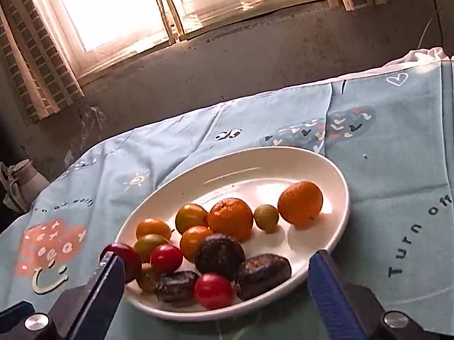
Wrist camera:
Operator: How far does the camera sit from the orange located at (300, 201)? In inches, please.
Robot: approx. 11 in
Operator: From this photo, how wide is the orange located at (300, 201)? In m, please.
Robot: approx. 0.04 m
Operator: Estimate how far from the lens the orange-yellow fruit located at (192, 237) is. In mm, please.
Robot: approx. 297 mm
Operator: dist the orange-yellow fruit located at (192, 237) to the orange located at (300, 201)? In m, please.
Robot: approx. 0.11 m
